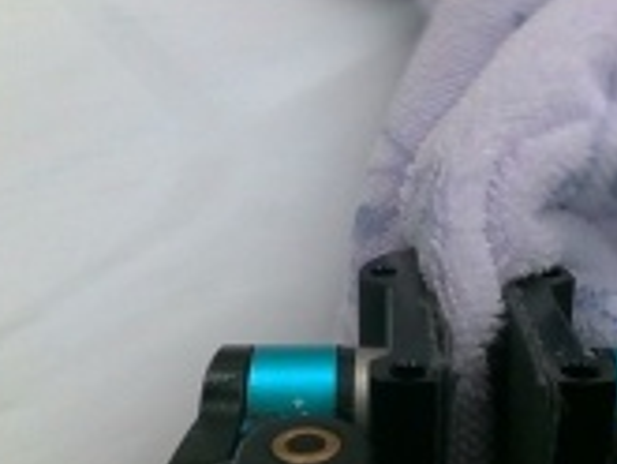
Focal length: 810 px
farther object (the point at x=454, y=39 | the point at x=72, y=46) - the point at x=72, y=46
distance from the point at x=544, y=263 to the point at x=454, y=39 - 2.0 inches
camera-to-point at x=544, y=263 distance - 4.0 inches
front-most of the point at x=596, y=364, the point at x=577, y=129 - the point at x=596, y=364
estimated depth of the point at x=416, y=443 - 3.1 inches
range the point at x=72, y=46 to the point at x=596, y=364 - 5.8 inches
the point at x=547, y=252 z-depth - 4.1 inches
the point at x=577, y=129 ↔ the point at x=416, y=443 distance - 2.2 inches
